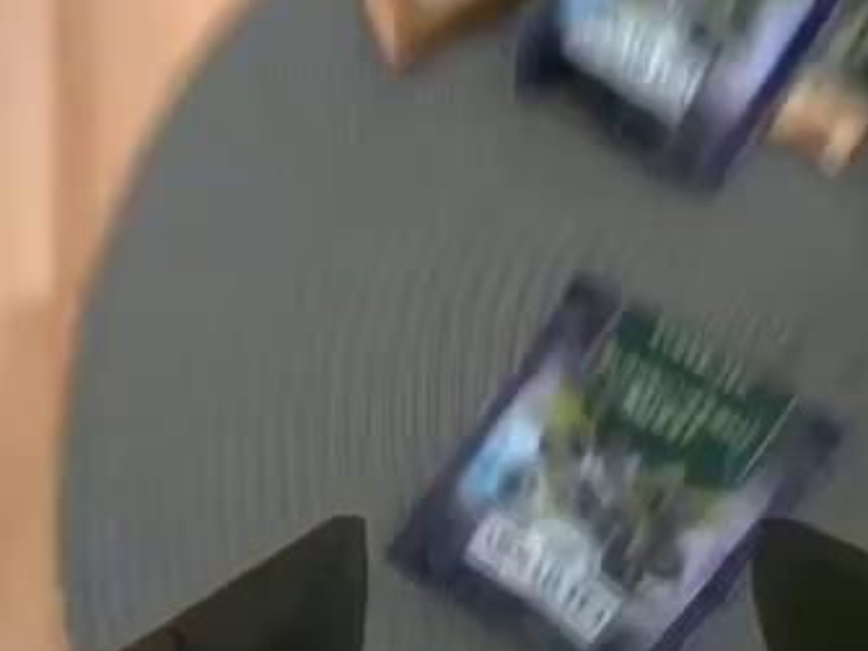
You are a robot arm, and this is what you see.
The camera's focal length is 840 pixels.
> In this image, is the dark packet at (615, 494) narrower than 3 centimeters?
Nope
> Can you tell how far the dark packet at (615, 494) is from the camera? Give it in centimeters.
~17.4 centimeters
